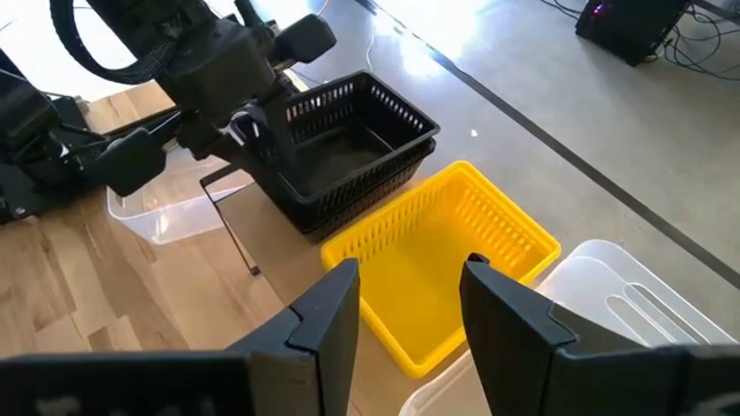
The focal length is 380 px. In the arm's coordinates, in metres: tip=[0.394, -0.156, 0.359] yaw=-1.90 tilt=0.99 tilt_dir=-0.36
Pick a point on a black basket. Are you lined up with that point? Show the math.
Black basket: at (363, 133)
Spot straight below the gripper: (378, 404)
Gap right in the image ≈ -0.017 m
Gap up in the image ≈ 0.298 m
Image right, in the arm's axes = (cos(yaw), sin(yaw)) = (cos(-1.90), sin(-1.90)) = (-0.323, -0.946)
Image up, in the arm's axes = (-sin(yaw), cos(yaw)) = (0.946, -0.323)
Move = gap right × image right + gap up × image up = -0.017 × (-0.323, -0.946) + 0.298 × (0.946, -0.323) = (0.287, -0.080) m
New position = tip + move = (0.394, -0.156) + (0.287, -0.080) = (0.681, -0.236) m
Length of the move = √(0.287² + (-0.080)²) = 0.298 m
Lined up (within 0.02 m)? 0.298 ≥ 0.02, so no
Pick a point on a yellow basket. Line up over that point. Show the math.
Yellow basket: at (453, 218)
Spot straight below the gripper: (378, 404)
Gap right in the image ≈ 0.072 m
Gap up in the image ≈ 0.159 m
Image right, in the arm's axes = (cos(yaw), sin(yaw)) = (cos(-1.90), sin(-1.90)) = (-0.323, -0.946)
Image up, in the arm's axes = (-sin(yaw), cos(yaw)) = (0.946, -0.323)
Move = gap right × image right + gap up × image up = 0.072 × (-0.323, -0.946) + 0.159 × (0.946, -0.323) = (0.127, -0.119) m
New position = tip + move = (0.394, -0.156) + (0.127, -0.119) = (0.521, -0.275) m
Length of the move = √(0.127² + (-0.119)²) = 0.174 m
Lined up before the move (within 0.02 m)? 0.174 ≥ 0.02, so no
